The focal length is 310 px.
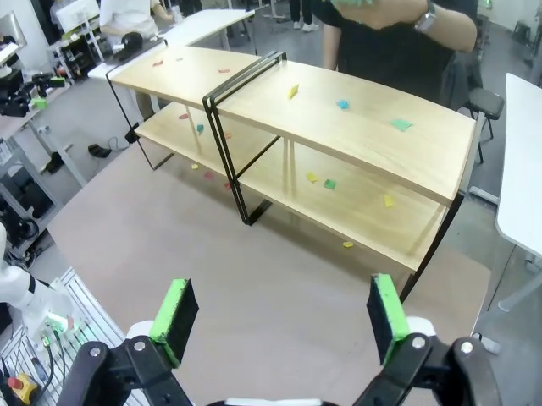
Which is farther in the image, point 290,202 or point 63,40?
point 63,40

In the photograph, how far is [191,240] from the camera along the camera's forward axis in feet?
2.453

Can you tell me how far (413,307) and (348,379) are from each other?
7.93 inches

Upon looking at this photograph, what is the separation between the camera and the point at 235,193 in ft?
2.173

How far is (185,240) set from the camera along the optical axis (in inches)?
29.53

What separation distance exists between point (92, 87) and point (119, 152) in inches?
81.92

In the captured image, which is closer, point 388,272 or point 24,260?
point 388,272

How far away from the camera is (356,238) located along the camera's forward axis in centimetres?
51.1

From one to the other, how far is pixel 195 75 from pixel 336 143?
1.156 ft

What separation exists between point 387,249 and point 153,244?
1.863 ft

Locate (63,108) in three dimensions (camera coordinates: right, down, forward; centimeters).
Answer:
(-284.3, -138.3, 339.0)

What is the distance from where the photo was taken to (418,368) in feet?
0.240

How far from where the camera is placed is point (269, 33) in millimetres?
3510

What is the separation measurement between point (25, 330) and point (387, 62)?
134.1 cm

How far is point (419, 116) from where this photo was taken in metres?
0.419

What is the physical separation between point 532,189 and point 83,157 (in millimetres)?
3221

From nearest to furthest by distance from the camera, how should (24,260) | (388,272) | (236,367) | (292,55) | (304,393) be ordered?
(304,393), (236,367), (388,272), (24,260), (292,55)

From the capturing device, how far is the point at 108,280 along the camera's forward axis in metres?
0.701

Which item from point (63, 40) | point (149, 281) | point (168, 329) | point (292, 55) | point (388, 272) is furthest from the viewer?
point (63, 40)

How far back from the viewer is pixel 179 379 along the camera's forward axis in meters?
0.539

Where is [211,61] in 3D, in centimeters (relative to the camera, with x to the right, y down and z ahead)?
(-12.9, -32.4, 61.0)

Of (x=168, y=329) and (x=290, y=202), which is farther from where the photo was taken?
(x=290, y=202)

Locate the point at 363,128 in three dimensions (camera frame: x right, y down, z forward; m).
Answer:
(0.133, -0.113, 0.411)
